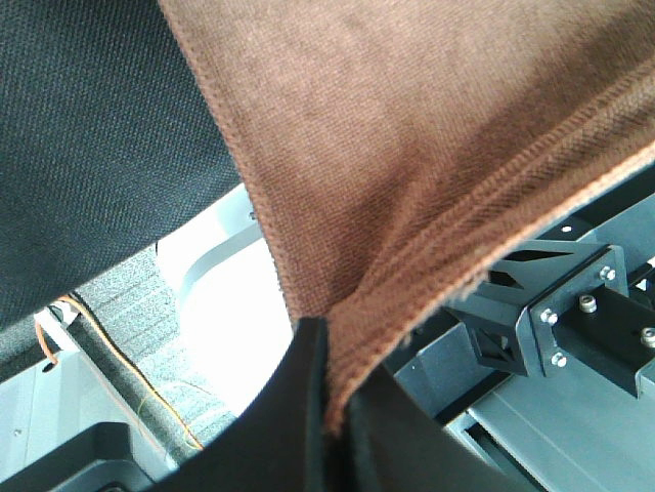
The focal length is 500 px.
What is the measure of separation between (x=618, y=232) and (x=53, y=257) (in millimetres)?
408

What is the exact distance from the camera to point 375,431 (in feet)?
0.24

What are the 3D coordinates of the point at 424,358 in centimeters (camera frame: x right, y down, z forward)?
(7.5, 10.2, 38.6)

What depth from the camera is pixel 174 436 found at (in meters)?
1.21

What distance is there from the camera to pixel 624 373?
0.930ft

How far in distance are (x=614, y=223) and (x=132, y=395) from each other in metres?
1.05

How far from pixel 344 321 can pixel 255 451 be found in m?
0.05

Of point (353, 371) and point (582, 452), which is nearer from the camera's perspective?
point (353, 371)

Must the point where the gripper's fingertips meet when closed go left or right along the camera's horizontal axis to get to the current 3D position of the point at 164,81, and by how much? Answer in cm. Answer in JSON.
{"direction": "left", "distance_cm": 6.8}

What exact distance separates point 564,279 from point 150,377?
103.0 cm

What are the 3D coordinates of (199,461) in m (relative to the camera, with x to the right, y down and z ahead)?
(-0.016, 0.030, 0.065)

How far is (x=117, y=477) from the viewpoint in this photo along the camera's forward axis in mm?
243

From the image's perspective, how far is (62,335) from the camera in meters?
1.01

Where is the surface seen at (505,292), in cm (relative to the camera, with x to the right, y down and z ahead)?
(12.3, 4.7, 34.7)

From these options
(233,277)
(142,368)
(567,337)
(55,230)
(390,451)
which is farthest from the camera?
(142,368)

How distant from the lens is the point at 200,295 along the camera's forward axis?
473 mm

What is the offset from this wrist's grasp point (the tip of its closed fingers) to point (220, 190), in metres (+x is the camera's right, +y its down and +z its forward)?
(-0.052, -0.048, 0.129)

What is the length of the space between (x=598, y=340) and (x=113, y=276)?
93.3 cm

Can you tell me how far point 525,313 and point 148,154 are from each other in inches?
9.38

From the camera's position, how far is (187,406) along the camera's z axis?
120.1cm

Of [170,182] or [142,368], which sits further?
[142,368]

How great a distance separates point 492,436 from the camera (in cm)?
39.9

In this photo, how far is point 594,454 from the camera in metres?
0.35

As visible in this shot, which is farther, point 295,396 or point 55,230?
point 55,230

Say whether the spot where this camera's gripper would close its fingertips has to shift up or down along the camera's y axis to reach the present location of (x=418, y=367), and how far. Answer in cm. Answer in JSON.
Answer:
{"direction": "down", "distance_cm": 7.8}

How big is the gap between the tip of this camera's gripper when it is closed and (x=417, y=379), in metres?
0.29

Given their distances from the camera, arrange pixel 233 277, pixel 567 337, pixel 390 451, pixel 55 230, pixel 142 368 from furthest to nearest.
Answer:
pixel 142 368
pixel 233 277
pixel 567 337
pixel 55 230
pixel 390 451
